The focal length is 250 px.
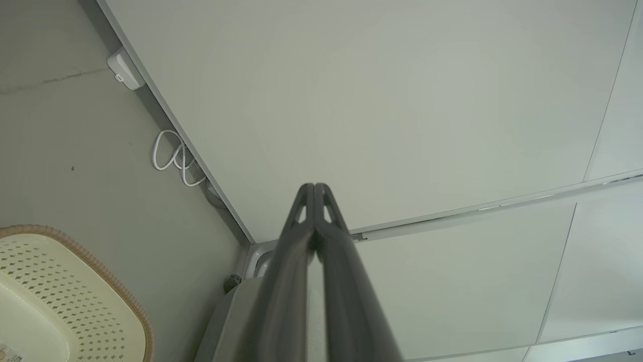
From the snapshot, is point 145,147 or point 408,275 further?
point 408,275

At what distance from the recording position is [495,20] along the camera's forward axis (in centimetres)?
56.4

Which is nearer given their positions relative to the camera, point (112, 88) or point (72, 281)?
point (72, 281)

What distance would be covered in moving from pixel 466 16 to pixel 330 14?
31.8 centimetres

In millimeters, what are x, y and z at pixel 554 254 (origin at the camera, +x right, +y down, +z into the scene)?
(934, 326, 951)

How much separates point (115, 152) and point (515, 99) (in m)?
1.05

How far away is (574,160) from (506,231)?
319mm

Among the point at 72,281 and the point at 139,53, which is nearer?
the point at 72,281

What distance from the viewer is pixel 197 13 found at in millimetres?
570

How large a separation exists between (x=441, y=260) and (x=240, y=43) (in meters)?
1.05

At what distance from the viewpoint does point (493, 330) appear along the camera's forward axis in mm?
1263

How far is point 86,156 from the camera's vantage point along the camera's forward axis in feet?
1.70

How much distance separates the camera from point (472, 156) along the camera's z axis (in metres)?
0.76

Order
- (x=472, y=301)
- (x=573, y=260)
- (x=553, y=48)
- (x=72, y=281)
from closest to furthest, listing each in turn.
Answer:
(x=72, y=281) → (x=553, y=48) → (x=573, y=260) → (x=472, y=301)

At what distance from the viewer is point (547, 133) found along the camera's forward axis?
0.70 meters

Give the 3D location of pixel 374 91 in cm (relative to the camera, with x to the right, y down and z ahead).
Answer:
(14.2, -21.8, 66.0)

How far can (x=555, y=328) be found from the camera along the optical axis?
123.9cm

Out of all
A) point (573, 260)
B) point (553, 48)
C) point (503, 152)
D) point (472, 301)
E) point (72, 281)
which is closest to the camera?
point (72, 281)

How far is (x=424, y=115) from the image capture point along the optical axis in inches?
27.17

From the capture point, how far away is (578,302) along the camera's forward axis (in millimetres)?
1119

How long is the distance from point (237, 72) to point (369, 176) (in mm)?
494

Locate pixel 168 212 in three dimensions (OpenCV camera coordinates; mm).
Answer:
(-444, 116, 706)

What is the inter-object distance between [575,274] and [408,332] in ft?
2.67
